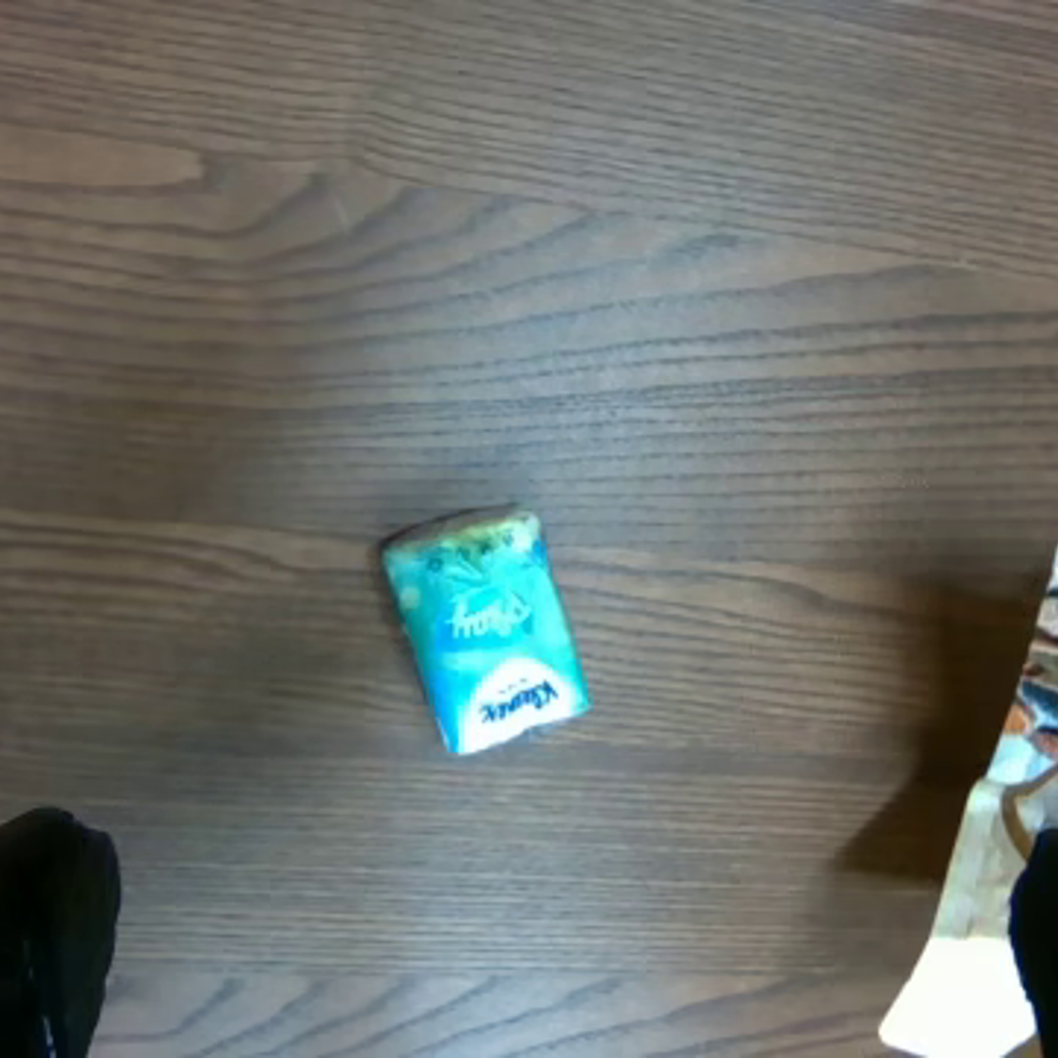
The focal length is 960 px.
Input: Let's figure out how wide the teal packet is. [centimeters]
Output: 5.0
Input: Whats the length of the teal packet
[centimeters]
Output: 7.7
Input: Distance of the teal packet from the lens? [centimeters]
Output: 31.0
